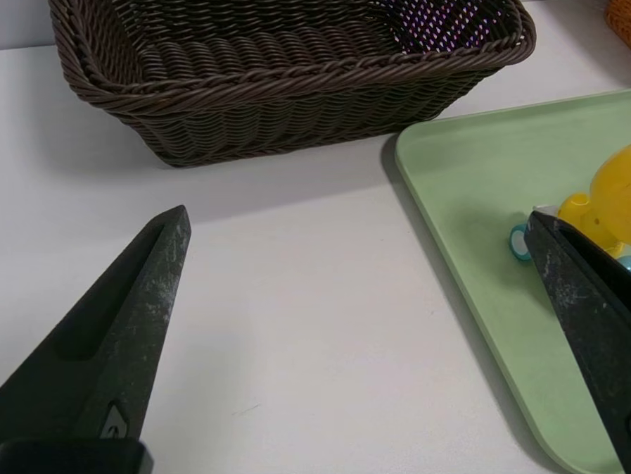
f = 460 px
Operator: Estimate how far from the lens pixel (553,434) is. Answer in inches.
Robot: 10.2 inches
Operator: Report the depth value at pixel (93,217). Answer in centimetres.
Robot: 31.0 centimetres
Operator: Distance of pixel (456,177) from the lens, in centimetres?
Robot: 35.5 centimetres
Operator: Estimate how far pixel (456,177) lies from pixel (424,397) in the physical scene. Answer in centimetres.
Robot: 17.3 centimetres
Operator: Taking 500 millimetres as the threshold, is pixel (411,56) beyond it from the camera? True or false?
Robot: false
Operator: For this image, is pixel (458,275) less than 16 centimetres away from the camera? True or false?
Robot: false
